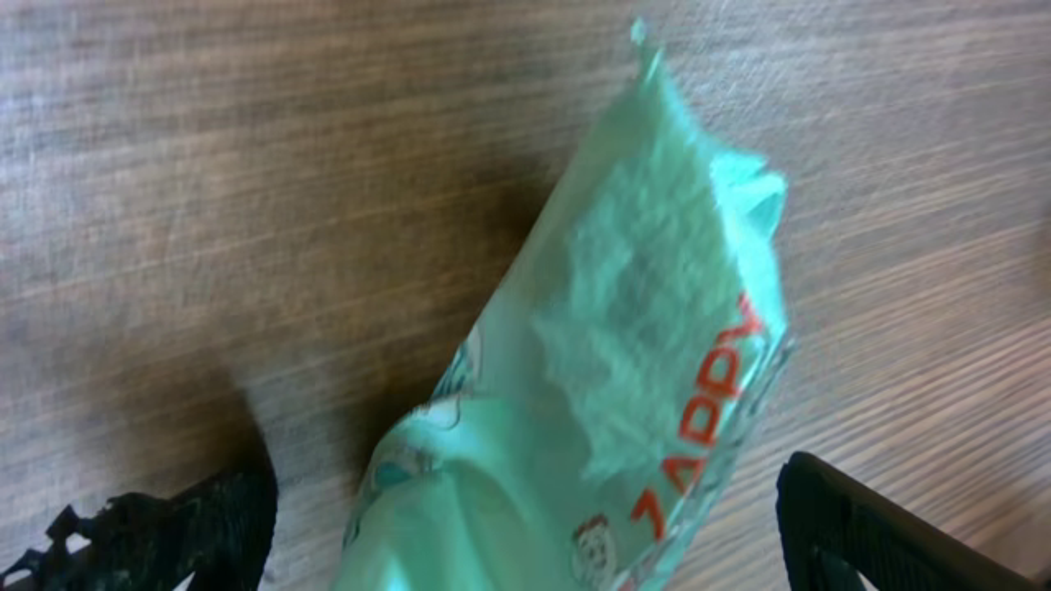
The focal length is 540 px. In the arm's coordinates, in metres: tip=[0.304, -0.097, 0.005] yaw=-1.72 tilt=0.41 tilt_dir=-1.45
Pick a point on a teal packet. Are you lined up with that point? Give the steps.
Teal packet: pixel (546, 481)
Where the gripper would land: (521, 484)
Error right in the image ≈ -0.002 m
Error up in the image ≈ 0.012 m
Image right, in the arm's axes = (cos(yaw), sin(yaw)) = (cos(-1.72), sin(-1.72)) = (-0.149, -0.989)
Image up, in the arm's axes = (-sin(yaw), cos(yaw)) = (0.989, -0.149)
Move = error right × image right + error up × image up = -0.002 × (-0.149, -0.989) + 0.012 × (0.989, -0.149) = (0.012, 0.000) m
Goal = tip + move = (0.304, -0.097) + (0.012, 0.000) = (0.316, -0.097) m
Length of the move = √(0.012² + 0.000²) = 0.012 m
Lined up (within 0.02 m)? 0.012 < 0.02, so yes
